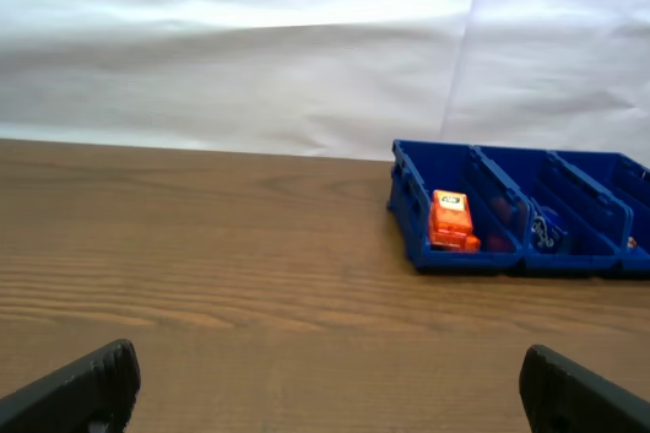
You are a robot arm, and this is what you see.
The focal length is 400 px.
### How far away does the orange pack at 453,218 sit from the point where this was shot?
~0.405 m

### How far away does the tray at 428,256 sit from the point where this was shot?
~0.369 m

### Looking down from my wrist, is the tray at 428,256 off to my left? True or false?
false

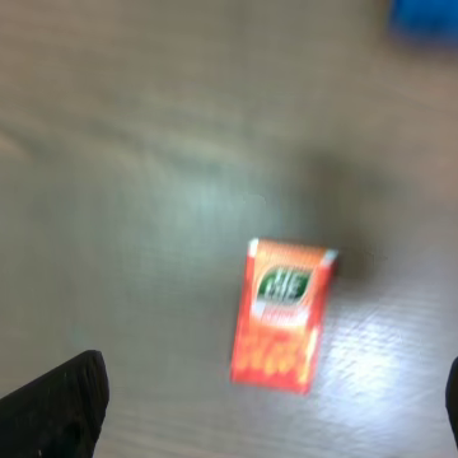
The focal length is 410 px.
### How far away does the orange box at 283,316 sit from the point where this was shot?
~0.184 m

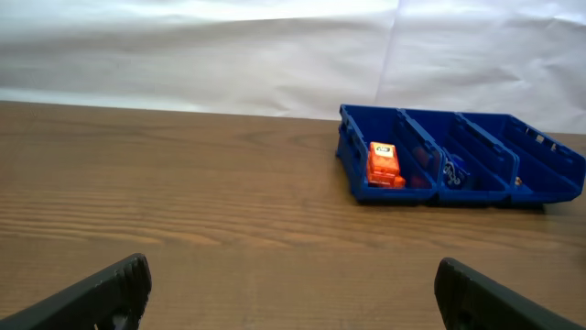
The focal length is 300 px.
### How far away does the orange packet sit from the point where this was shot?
~0.404 m

